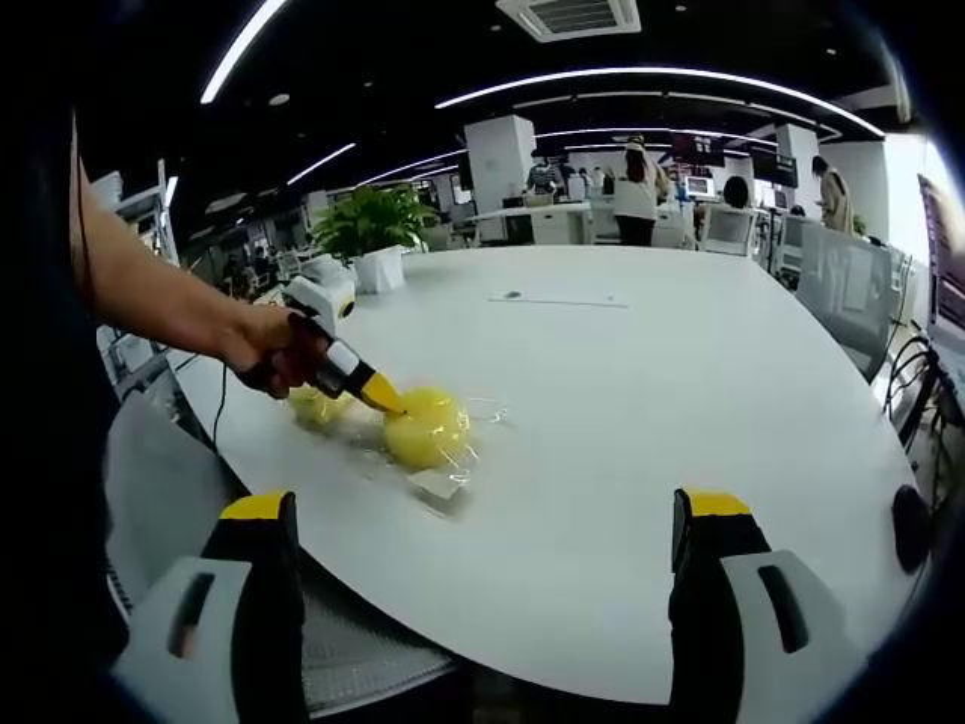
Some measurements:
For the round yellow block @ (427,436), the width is 8 cm.
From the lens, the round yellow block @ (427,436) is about 28 cm away.
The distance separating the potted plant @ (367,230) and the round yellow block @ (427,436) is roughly 69 cm.
